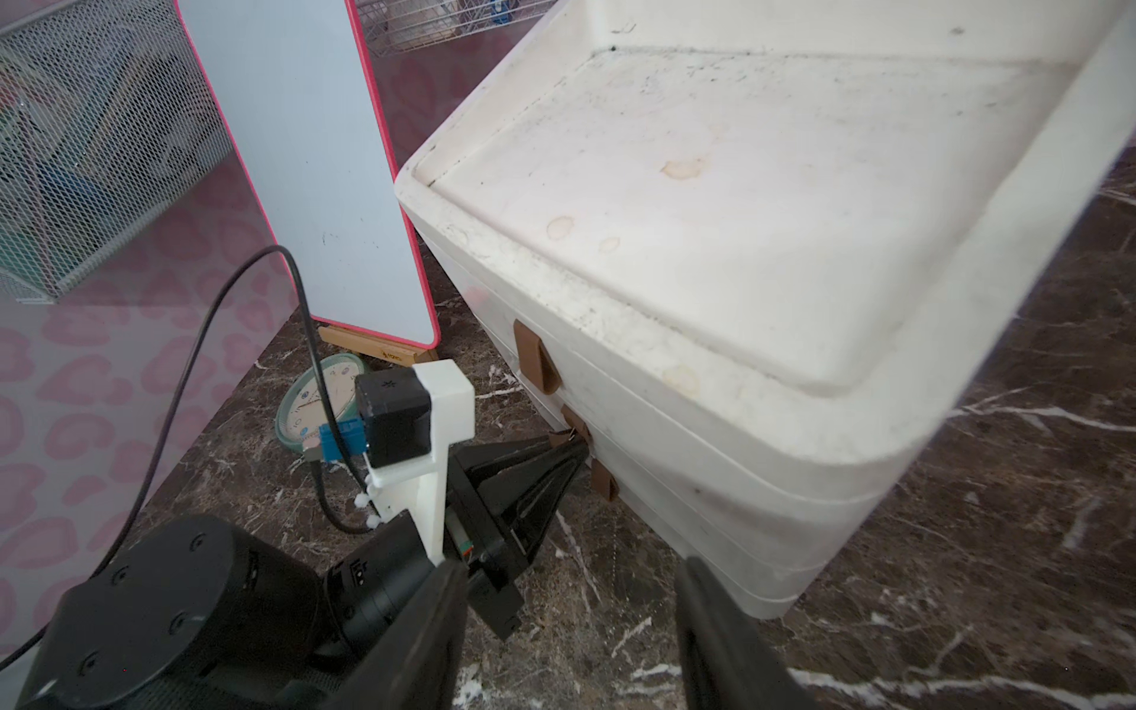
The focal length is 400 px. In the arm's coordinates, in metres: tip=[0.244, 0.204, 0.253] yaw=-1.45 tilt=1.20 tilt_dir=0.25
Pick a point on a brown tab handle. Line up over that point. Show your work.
Brown tab handle: at (538, 368)
Where the gripper would land: (568, 584)
Gap right in the image: about -0.027 m
Gap up in the image: about 0.097 m
Image right, in the arm's axes = (cos(yaw), sin(yaw)) = (cos(-1.45), sin(-1.45)) = (0.121, -0.993)
Image up, in the arm's axes = (-sin(yaw), cos(yaw)) = (0.993, 0.121)
Move = gap right * image right + gap up * image up = -0.027 * (0.121, -0.993) + 0.097 * (0.993, 0.121) = (0.093, 0.039) m
Goal = tip + move = (0.244, 0.204) + (0.093, 0.039) = (0.337, 0.243) m
Length of the move = sqrt(0.093^2 + 0.039^2) = 0.101 m
Lined up already (within 0.02 m)? 0.101 >= 0.02, so no
